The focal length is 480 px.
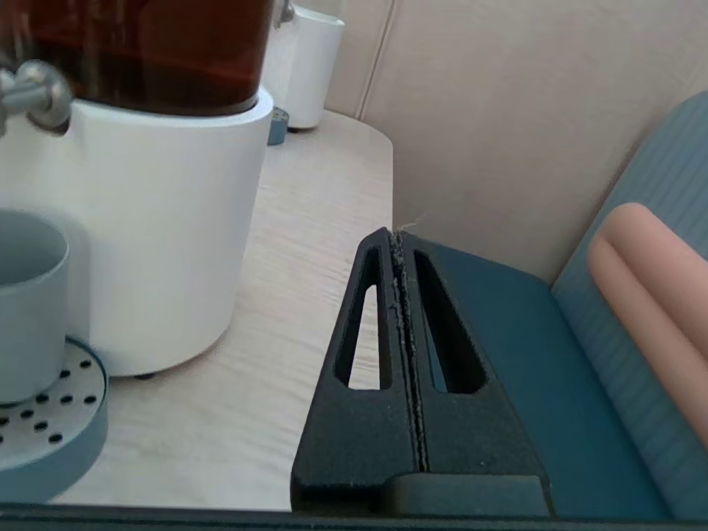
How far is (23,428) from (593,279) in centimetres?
127.4

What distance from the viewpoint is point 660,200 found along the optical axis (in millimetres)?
1134

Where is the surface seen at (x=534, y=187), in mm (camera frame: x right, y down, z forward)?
(520, -224, 1387)

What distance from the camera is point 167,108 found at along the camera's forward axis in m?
0.297

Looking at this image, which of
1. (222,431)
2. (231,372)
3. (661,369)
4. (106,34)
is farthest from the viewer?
(661,369)

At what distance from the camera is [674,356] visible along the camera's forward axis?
3.046 feet

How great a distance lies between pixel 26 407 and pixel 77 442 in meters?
0.043

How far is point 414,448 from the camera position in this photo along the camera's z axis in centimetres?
6.8

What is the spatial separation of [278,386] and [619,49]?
120.8cm

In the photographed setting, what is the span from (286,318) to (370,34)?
92.5 cm

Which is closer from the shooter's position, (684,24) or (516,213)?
(684,24)

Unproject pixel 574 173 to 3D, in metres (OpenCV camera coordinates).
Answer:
(0.620, -0.257, 1.349)

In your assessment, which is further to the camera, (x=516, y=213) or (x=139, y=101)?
(x=516, y=213)

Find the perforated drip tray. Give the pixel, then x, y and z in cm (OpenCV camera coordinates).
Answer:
(34, 435), at (-20.4, 10.8, 30.1)

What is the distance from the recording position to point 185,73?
0.953 feet

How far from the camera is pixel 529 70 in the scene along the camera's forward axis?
3.994 ft

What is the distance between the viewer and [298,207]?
762 millimetres

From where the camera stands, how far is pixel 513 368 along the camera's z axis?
1.068 m
